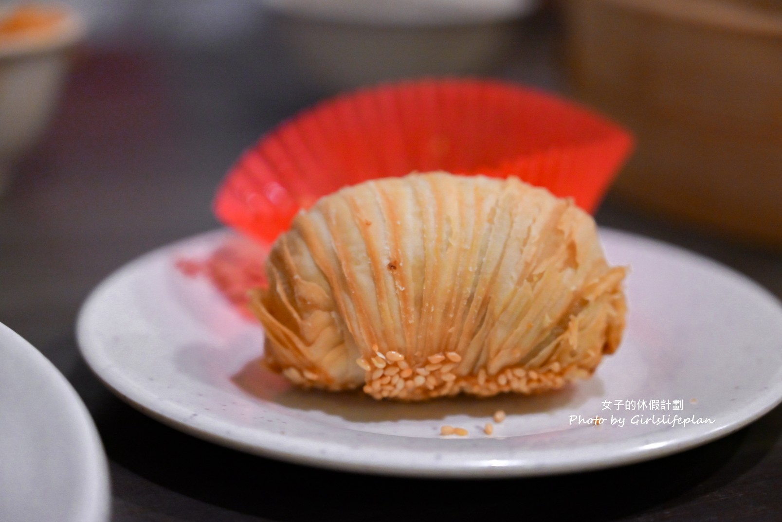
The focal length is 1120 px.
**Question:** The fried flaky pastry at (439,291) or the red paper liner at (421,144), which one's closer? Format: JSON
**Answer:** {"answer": "fried flaky pastry"}

